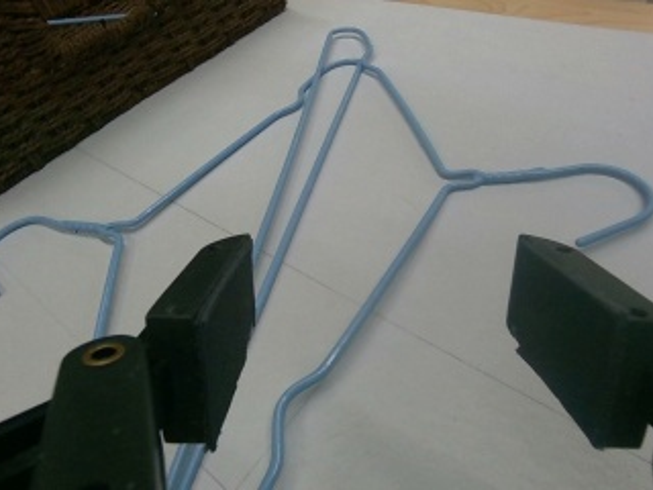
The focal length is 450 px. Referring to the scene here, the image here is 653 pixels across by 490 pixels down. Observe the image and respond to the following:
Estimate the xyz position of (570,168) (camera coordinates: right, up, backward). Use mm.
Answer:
(133, 42, -237)

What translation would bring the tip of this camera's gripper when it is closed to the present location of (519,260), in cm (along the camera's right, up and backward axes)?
(3.0, 0.3, 1.4)

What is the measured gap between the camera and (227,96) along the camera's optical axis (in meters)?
0.35

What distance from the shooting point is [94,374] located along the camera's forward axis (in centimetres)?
6.4

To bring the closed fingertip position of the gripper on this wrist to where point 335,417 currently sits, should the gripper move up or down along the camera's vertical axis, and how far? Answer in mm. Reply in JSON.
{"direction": "down", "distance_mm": 62}

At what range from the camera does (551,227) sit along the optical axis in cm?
21.4

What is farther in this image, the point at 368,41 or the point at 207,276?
the point at 368,41

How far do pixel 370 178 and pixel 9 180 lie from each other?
25.8 centimetres

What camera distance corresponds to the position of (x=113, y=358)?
68mm

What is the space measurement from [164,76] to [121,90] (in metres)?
0.04

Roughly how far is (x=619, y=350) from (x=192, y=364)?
0.07 meters

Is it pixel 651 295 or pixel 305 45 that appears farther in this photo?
pixel 305 45

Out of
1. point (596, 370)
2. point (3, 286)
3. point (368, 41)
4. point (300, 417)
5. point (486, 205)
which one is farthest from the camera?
point (368, 41)

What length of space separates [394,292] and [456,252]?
3.8cm

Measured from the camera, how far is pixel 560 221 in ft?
0.71

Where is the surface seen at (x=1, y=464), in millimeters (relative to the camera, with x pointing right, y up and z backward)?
(-45, -30, -62)

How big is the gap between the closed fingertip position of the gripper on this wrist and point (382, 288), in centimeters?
10.0

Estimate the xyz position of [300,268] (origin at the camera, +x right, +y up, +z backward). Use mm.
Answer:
(-13, -12, -228)

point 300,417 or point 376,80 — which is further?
point 376,80

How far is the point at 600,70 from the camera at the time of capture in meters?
0.29

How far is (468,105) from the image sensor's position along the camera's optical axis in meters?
0.29

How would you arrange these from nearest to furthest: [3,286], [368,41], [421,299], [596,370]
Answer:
[596,370], [421,299], [3,286], [368,41]

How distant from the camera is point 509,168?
0.809 ft

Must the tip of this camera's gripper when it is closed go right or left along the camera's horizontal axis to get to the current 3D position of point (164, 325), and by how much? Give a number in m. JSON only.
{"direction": "left", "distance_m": 0.038}

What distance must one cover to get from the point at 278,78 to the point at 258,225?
0.16m

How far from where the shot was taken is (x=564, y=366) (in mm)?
82

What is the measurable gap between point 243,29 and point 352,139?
0.20 metres
